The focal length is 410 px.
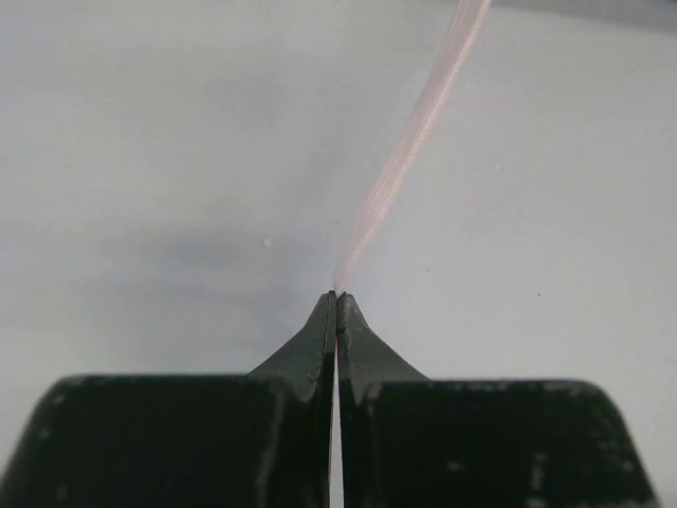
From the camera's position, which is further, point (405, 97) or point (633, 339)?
point (633, 339)

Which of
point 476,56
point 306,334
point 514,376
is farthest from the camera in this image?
point 514,376

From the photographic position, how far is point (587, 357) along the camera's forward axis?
0.721 ft

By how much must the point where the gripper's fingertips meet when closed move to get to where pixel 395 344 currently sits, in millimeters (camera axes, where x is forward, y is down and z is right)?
(79, 30, 31)

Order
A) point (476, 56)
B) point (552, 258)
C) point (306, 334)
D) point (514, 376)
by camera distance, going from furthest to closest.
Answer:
point (514, 376) > point (552, 258) > point (476, 56) > point (306, 334)

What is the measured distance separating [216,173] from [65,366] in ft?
0.530

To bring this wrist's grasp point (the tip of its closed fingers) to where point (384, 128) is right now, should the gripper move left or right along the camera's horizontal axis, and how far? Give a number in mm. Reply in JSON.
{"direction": "right", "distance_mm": 22}

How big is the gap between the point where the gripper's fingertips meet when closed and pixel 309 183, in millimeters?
81

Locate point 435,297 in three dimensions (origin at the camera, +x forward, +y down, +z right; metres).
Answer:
(0.218, 0.021, 0.049)

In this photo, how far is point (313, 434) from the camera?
0.050 m

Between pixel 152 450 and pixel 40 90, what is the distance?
244mm

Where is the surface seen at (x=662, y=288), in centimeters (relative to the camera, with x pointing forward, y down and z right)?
(20.5, 1.6, 16.1)

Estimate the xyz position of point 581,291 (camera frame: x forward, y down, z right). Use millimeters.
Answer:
(210, 18, 122)

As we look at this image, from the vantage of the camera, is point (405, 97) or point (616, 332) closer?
point (405, 97)

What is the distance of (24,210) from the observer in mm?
226

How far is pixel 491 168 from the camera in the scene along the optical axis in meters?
0.197

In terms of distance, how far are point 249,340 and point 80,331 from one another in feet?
0.342

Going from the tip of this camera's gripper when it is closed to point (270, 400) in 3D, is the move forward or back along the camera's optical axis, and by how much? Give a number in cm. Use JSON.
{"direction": "back", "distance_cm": 11.5}

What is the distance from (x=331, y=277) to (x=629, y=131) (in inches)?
6.16

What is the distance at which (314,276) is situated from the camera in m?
0.221

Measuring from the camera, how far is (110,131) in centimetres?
20.9

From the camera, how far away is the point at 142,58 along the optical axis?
0.647ft

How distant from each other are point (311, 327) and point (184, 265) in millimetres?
139

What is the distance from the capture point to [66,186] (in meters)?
0.220

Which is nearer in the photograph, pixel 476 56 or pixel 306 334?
pixel 306 334

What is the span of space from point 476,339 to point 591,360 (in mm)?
63

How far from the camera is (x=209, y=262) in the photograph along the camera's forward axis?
0.737ft
